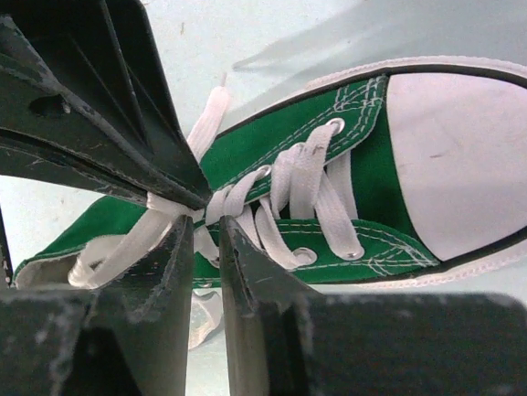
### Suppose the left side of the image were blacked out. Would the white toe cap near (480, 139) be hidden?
no

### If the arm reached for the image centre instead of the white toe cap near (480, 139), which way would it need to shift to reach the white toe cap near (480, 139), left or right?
right

